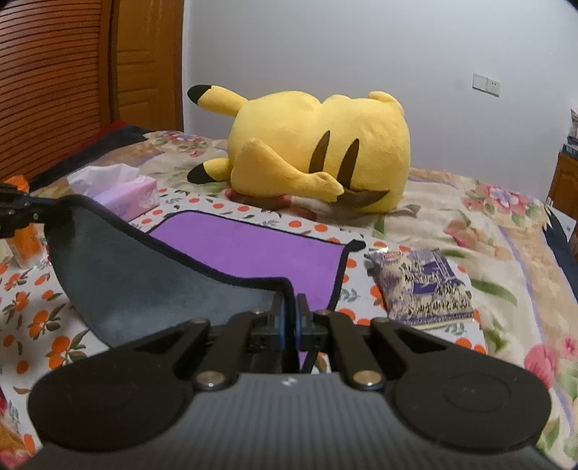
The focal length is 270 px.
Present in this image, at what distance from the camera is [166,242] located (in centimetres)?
35.0

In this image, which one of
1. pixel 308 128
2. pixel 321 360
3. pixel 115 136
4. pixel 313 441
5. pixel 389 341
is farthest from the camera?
pixel 115 136

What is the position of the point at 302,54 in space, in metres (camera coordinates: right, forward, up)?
(0.068, 1.274, 1.050)

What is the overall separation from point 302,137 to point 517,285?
1.524 ft

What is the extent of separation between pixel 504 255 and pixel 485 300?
18.9cm

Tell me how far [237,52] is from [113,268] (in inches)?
67.24

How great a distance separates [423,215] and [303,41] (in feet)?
4.293

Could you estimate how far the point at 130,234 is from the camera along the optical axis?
0.613ft

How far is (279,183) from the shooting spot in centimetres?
44.6

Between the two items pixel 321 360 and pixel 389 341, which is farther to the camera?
pixel 321 360

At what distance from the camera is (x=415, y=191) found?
0.601 meters

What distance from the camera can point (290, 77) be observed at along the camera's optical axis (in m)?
1.370

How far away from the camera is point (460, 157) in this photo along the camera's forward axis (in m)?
1.217

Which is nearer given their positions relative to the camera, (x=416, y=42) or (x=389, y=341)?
(x=389, y=341)

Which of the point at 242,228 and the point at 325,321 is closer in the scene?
the point at 325,321

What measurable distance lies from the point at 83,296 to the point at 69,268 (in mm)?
32

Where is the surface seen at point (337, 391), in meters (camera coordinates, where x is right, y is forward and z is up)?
(0.010, 0.052, -0.034)

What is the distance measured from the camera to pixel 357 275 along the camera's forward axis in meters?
0.324

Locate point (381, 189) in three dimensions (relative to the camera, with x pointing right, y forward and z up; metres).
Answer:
(0.160, 0.445, 0.084)

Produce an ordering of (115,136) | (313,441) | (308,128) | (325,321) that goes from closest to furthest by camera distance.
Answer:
(313,441) → (325,321) → (308,128) → (115,136)

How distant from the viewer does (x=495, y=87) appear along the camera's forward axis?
934mm

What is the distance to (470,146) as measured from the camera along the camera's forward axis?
1.164 metres

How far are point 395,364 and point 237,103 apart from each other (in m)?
0.572
